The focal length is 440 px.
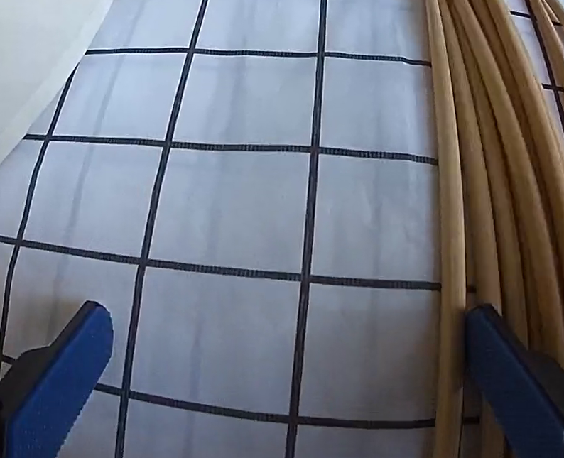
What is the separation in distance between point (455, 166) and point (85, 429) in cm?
13.7

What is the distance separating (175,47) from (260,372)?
4.56 inches

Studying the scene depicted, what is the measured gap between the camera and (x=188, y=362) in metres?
0.115

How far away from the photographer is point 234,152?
0.437ft

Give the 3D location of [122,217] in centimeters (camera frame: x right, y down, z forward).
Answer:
(-4.9, -0.3, 12.8)

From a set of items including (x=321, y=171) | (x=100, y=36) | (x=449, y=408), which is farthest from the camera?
(x=100, y=36)

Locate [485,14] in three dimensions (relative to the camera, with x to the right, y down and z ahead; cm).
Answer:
(8.3, -8.5, 14.7)

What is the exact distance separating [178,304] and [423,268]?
7.0 cm

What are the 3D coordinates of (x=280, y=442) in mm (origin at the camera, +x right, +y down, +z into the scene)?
(-1, 57, 107)

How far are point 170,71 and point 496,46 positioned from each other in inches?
4.86

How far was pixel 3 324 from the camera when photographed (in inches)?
4.66

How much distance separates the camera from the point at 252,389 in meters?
0.112

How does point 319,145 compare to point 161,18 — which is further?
point 161,18

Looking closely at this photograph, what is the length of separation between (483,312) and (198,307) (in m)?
0.077

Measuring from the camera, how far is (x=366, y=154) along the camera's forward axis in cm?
13.1

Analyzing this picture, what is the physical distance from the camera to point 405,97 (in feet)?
0.450

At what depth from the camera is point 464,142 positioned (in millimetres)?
130

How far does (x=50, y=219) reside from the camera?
5.06 inches

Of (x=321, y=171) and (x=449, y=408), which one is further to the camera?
(x=321, y=171)

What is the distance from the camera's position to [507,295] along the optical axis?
11.5 cm

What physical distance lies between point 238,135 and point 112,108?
48mm

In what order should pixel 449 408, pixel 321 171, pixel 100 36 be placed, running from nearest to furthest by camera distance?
pixel 449 408
pixel 321 171
pixel 100 36

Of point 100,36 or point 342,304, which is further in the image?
point 100,36
